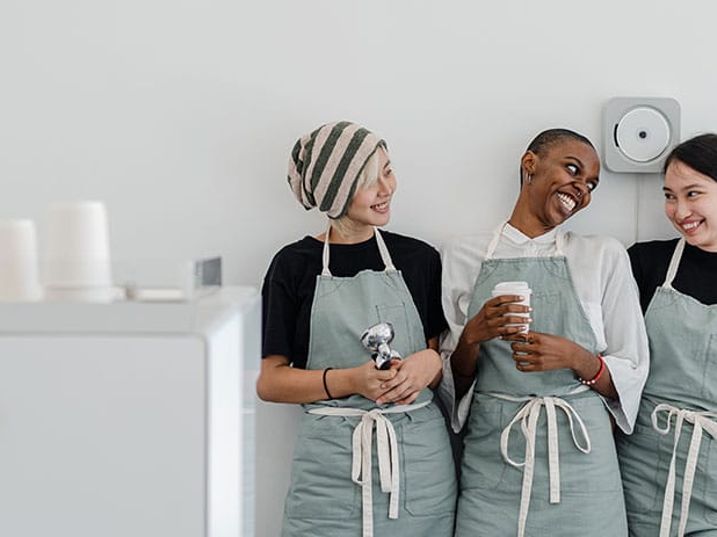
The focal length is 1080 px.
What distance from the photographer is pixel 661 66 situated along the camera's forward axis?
282 centimetres

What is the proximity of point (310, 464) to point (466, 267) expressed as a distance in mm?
618

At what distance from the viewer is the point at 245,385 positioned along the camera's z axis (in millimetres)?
1508

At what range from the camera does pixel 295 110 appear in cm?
281

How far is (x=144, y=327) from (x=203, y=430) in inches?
5.4

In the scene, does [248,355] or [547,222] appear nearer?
[248,355]

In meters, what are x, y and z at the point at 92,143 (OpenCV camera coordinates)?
(-0.69, -0.33, 2.80)

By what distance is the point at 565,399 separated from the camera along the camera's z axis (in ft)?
8.53

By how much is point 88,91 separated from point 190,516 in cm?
177

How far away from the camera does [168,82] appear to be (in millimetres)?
2799

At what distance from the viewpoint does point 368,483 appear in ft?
8.43

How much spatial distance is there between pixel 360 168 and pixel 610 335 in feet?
2.45

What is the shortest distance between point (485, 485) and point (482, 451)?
0.26 ft

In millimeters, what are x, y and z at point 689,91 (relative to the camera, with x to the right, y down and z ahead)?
(880, -471, 2821)

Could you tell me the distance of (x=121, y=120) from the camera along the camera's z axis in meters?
2.80

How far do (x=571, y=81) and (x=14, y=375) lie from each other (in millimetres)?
1925

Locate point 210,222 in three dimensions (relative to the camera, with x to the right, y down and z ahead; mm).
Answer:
(-386, -122, 2823)

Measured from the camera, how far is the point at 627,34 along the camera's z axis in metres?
2.81

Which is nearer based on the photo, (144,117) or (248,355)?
(248,355)

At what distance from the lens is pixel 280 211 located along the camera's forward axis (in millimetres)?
2829
